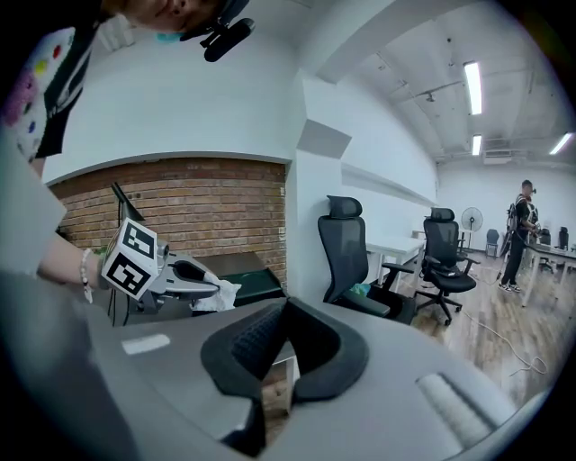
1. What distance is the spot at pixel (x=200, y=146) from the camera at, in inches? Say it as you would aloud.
twenty-six inches
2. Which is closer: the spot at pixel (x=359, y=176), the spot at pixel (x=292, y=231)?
the spot at pixel (x=292, y=231)
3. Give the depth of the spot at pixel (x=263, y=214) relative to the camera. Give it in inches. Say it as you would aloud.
forty inches
